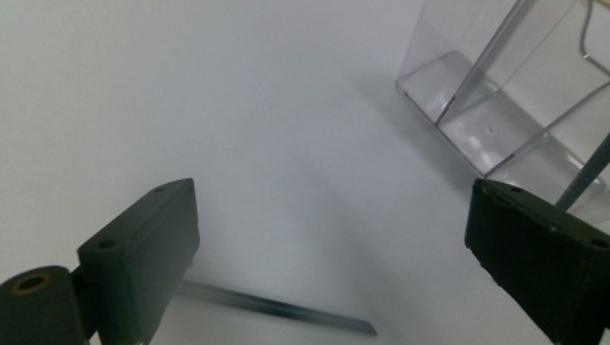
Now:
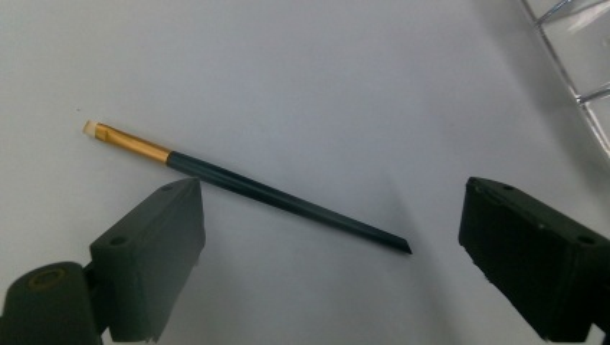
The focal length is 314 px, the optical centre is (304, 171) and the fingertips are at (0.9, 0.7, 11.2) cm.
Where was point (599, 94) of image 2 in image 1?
[494, 171]
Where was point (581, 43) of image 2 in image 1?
[469, 136]
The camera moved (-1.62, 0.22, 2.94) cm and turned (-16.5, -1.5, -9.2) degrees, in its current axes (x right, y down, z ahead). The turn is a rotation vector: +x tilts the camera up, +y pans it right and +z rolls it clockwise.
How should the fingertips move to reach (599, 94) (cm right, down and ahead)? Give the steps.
Same point in image 1: (494, 171)
Lens distortion: small
With the camera's turn undone = (494, 171) rotated by (16.5, 1.5, 9.2) degrees = (516, 111)
Disparity in x = 516 - 599 = -83 px
Pixels from centre = 516 - 304 = 212 px
Depth = (focal length * move right - pixels from centre * move ahead) / disparity = (314 * (-1.62) - 212 * 2.94) / (-83) = (-508.68 - 623.28) / (-83) = -1131.96 / (-83) = 13.6 cm
Right of the camera = (x - centre x) * depth / focal length = (599 - 304) * 13.6 / 314 = 12.8 cm
Down from the camera = (y - centre y) * depth / focal length = (94 - 171) * 13.6 / 314 = -3.3 cm
Offset = (right, down, depth) - fingertips = (12.8, -3.3, 13.6) - (0.9, 0.7, 11.2) = (11.9, -4.0, 2.4) cm
Would the fingertips close on that exact spot? no
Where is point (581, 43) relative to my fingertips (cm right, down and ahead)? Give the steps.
Same point in image 1: (469, 136)
Lens distortion: small
With the camera's turn undone = (469, 136) rotated by (16.5, 1.5, 9.2) degrees = (502, 69)
Disparity in x = 502 - 581 = -79 px
Pixels from centre = 502 - 304 = 198 px
Depth = (focal length * move right - pixels from centre * move ahead) / disparity = (314 * (-1.62) - 198 * 2.94) / (-79) = (-508.68 - 582.12) / (-79) = -1090.8 / (-79) = 13.8 cm
Right of the camera = (x - centre x) * depth / focal length = (581 - 304) * 13.8 / 314 = 12.2 cm
Down from the camera = (y - centre y) * depth / focal length = (43 - 171) * 13.8 / 314 = -5.6 cm
Offset = (right, down, depth) - fingertips = (12.2, -5.6, 13.8) - (0.9, 0.7, 11.2) = (11.3, -6.3, 2.6) cm
Would the fingertips close on that exact spot? no
